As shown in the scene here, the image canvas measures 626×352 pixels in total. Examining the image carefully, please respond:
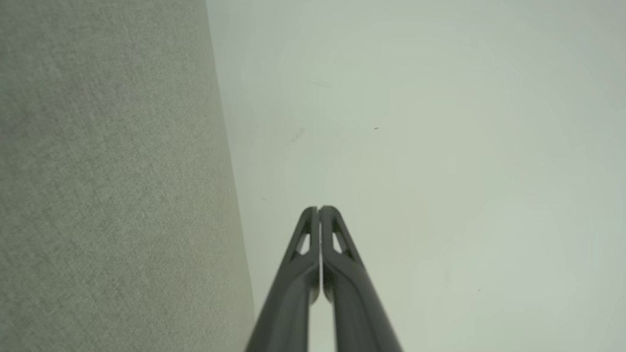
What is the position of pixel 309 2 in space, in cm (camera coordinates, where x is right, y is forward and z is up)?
(-0.7, 47.7, 28.8)

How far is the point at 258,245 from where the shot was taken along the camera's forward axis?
768mm

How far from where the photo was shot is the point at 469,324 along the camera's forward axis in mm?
833

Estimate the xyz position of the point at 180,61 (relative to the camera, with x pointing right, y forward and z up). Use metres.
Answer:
(-0.109, 0.235, 0.094)

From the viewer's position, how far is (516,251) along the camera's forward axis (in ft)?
2.280

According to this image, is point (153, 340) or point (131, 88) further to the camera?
point (153, 340)

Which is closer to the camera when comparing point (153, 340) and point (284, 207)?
point (153, 340)

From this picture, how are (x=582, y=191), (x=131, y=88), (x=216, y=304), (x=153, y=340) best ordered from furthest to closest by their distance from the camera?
(x=582, y=191) → (x=216, y=304) → (x=153, y=340) → (x=131, y=88)

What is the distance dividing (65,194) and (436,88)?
55.6 cm

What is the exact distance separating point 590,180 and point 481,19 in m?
0.392

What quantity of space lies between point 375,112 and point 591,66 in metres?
0.379

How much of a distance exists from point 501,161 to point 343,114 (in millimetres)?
336

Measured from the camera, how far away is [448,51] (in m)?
0.506

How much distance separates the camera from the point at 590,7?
450 millimetres

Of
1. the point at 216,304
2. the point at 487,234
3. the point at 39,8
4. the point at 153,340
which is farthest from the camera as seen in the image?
the point at 487,234

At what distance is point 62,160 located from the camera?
130 millimetres

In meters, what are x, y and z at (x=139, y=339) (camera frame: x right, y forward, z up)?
(-0.115, 0.190, -0.108)

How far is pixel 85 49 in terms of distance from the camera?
0.455ft

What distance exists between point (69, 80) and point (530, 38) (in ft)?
2.059

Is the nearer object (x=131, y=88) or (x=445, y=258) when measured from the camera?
(x=131, y=88)

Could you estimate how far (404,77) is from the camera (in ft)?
1.744

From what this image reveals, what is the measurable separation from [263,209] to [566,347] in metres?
0.945

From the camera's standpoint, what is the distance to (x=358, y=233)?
0.708 m
